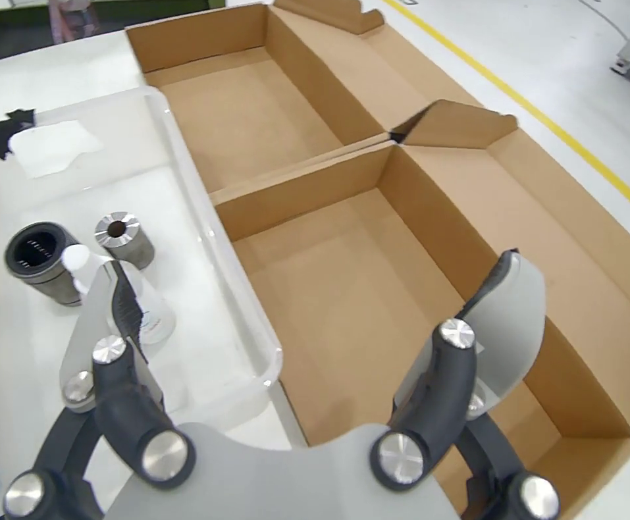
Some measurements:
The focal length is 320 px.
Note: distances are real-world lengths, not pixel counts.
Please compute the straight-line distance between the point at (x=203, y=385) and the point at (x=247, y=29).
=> 51 centimeters
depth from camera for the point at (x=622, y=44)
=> 237 centimeters
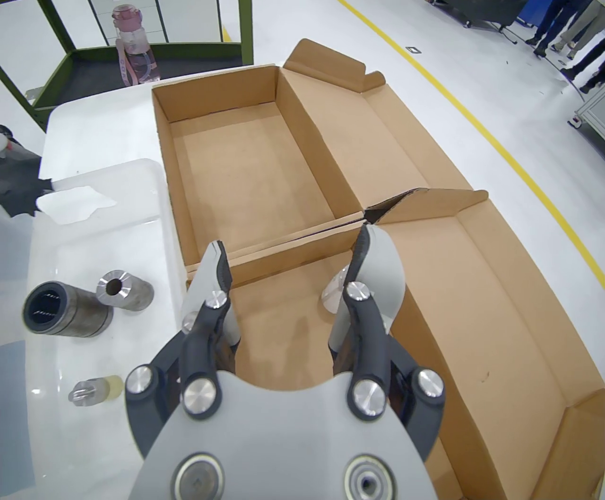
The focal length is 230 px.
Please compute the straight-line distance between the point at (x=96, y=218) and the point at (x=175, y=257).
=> 17 centimeters
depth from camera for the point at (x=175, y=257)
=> 21 centimeters
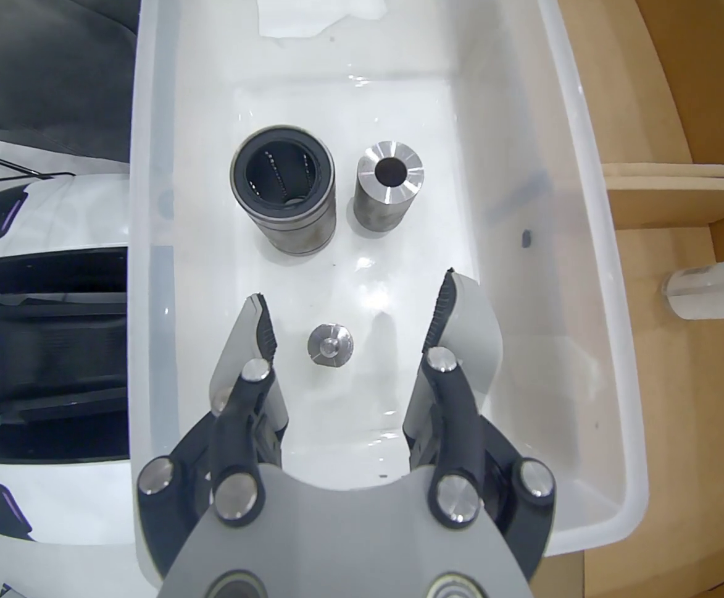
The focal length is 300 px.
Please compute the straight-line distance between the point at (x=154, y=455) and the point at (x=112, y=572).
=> 55 centimeters
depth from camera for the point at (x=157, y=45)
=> 12 centimeters
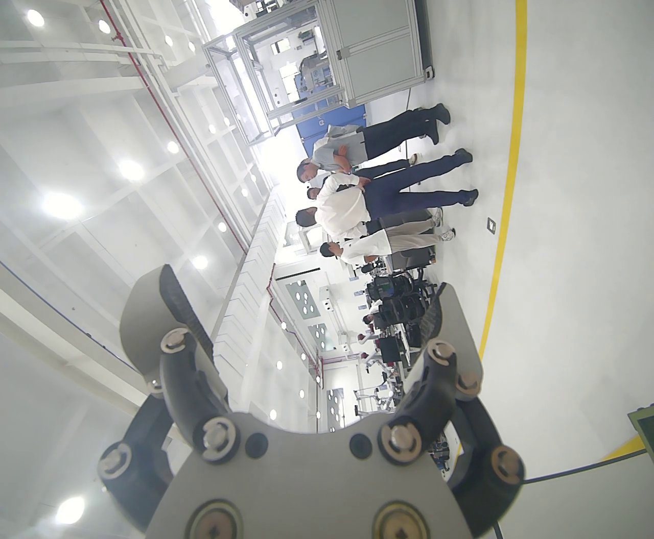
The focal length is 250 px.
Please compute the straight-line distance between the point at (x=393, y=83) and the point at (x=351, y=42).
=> 51 centimeters
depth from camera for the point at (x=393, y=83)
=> 217 centimeters
